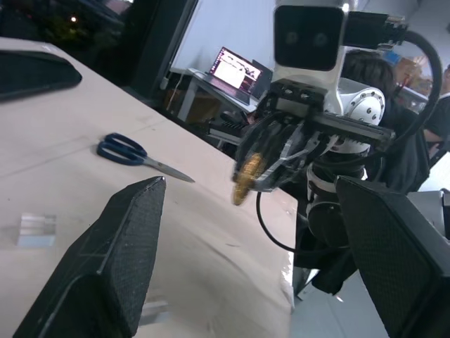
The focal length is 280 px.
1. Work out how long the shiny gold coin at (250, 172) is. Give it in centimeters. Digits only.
2.4
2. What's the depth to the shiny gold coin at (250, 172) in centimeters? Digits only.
12.2
